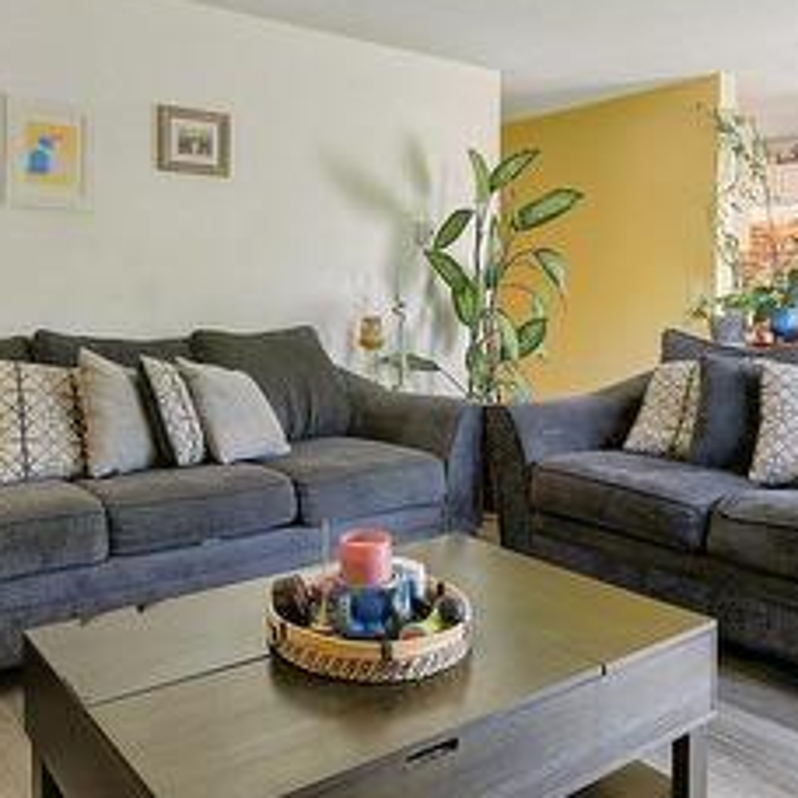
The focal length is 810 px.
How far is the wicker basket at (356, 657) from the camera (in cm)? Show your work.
Opposite edges: (272, 653), (472, 626)
Physical size: about 33.5 cm
Size in the image = sqrt((472 - 272)^2 + (653 - 626)^2) = 202 px
Distance = focal length * physical size / size in the image = 810 * 33.5 / 202 = 134.3 cm
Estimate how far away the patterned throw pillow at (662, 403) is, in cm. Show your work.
Opposite edges: (679, 360), (655, 456)
Physical size: about 36.0 cm
Size in the image = sqrt((679 - 655)^2 + (456 - 360)^2) = 99 px
Distance = focal length * physical size / size in the image = 810 * 36.0 / 99 = 294.5 cm
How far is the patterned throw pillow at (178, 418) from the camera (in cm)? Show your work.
Opposite edges: (158, 357), (191, 466)
Physical size: about 38.6 cm
Size in the image = sqrt((191 - 158)^2 + (466 - 357)^2) = 114 px
Distance = focal length * physical size / size in the image = 810 * 38.6 / 114 = 274.3 cm
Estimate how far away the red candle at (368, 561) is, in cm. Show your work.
Opposite edges: (365, 529), (365, 587)
Physical size: about 10.4 cm
Size in the image = 587 - 529 = 58 px
Distance = focal length * physical size / size in the image = 810 * 10.4 / 58 = 145.2 cm
